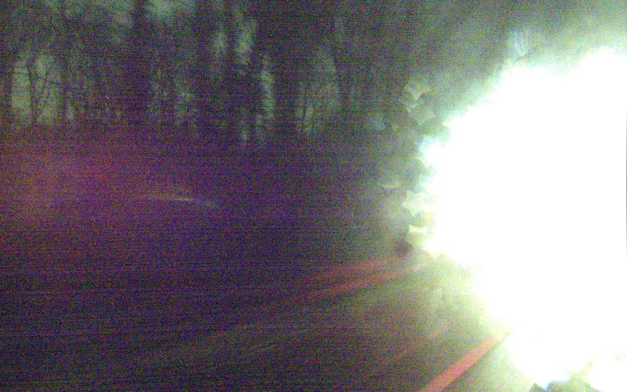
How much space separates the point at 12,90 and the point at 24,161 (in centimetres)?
346

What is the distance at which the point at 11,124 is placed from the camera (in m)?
4.43

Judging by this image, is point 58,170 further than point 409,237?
No

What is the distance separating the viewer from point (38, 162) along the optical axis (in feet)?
14.9

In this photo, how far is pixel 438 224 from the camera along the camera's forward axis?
1162cm

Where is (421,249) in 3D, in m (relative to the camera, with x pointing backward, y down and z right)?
(-10.32, 1.76, 3.58)

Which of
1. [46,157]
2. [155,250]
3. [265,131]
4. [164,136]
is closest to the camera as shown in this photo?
[46,157]

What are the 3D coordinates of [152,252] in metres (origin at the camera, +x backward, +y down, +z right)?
(-8.95, 1.60, -4.32)

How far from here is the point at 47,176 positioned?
16.8 feet

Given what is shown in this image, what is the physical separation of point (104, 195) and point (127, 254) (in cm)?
457

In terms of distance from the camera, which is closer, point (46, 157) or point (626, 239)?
point (46, 157)

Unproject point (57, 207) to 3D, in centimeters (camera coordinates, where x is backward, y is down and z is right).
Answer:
(-486, 22, -377)

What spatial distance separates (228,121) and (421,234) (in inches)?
491

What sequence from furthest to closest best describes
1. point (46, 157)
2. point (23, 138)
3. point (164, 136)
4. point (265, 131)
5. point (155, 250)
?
point (265, 131) > point (155, 250) > point (164, 136) > point (46, 157) > point (23, 138)

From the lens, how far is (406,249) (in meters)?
10.4

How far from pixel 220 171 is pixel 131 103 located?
6.74 ft

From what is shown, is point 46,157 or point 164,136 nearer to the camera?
point 46,157

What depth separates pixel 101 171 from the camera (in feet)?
16.4

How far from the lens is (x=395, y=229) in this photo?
9.75 meters

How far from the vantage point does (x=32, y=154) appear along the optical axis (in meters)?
4.59

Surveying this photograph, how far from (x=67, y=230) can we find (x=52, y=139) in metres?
1.31

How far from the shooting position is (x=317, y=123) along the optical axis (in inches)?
448

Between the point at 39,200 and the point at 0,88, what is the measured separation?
3407mm
